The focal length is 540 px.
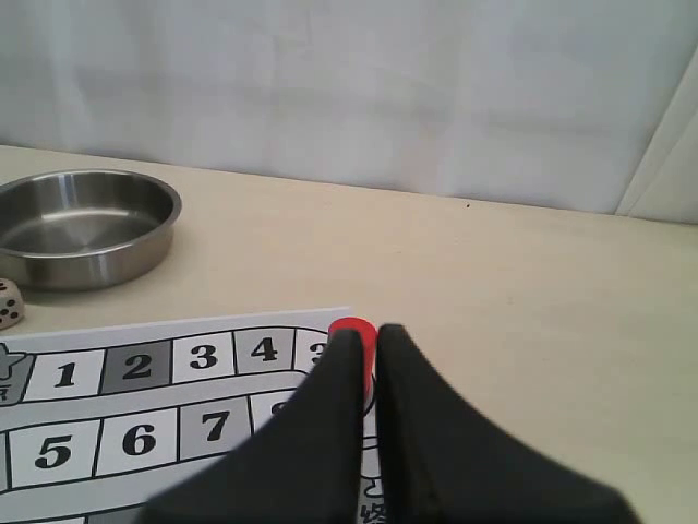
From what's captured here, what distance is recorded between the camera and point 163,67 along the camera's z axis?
0.664m

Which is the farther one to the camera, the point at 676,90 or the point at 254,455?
the point at 676,90

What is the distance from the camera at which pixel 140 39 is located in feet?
2.132

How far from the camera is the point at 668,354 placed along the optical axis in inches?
18.56

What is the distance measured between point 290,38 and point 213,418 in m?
0.452

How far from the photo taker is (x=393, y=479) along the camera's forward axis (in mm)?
91

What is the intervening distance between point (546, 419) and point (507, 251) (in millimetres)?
252

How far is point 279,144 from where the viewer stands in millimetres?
706

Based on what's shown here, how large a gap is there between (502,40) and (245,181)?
35.5 cm

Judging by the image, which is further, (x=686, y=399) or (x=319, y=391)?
(x=686, y=399)

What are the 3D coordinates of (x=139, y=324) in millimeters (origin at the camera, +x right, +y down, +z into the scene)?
(-165, 67, 428)

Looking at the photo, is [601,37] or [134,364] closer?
[134,364]

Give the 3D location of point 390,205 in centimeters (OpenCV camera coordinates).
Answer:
(5.5, -4.4, 68.5)

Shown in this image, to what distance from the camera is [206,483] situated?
2.39 inches

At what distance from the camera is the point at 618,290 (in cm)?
55.7

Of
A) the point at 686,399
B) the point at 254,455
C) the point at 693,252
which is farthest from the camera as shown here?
the point at 693,252

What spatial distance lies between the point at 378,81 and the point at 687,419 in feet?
1.525

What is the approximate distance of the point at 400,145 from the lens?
695mm

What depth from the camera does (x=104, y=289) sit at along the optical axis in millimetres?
467

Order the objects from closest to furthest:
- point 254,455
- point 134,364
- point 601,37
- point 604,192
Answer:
point 254,455
point 134,364
point 601,37
point 604,192

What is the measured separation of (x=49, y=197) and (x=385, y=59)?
400 millimetres

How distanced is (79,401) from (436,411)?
1.149 feet

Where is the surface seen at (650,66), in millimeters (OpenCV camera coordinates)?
(349, -201, 627)
